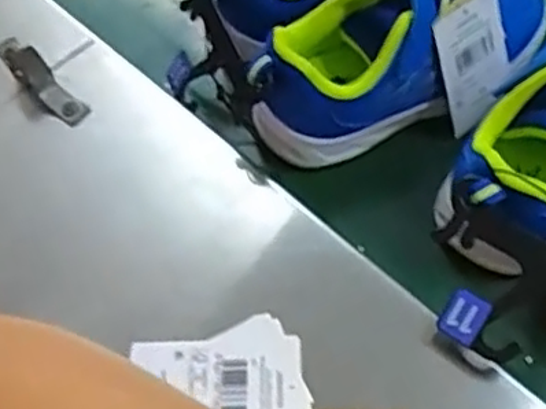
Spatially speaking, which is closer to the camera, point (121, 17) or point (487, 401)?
point (121, 17)

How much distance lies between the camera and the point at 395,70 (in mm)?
428

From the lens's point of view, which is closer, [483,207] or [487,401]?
[483,207]

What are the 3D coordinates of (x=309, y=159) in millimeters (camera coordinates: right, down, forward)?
(21, -25, 458)

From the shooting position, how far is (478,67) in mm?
458

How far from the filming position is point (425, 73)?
44.0 cm

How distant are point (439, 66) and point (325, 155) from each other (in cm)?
8.1

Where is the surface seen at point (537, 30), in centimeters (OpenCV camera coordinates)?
(16.2, -10.7, 48.3)

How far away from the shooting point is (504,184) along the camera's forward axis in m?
0.378

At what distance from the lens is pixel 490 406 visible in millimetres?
828

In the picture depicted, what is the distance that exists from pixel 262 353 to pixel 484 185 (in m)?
0.130

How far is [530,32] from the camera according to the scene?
1.572 feet

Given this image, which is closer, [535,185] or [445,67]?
[535,185]

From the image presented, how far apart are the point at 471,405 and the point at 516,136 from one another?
1.583 ft

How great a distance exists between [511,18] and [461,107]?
0.063 metres

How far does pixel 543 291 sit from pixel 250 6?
0.774 ft

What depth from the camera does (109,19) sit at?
1.807 ft

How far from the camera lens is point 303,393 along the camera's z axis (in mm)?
374

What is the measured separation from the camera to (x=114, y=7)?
1.810 feet

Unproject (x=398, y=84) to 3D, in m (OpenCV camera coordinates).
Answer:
(0.069, -0.066, 0.436)

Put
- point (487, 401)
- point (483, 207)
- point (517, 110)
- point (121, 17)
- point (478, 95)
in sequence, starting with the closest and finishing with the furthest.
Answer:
point (483, 207) → point (517, 110) → point (478, 95) → point (121, 17) → point (487, 401)

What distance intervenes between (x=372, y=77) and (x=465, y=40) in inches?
2.44

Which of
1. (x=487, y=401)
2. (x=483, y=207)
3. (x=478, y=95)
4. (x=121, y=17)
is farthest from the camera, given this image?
(x=487, y=401)
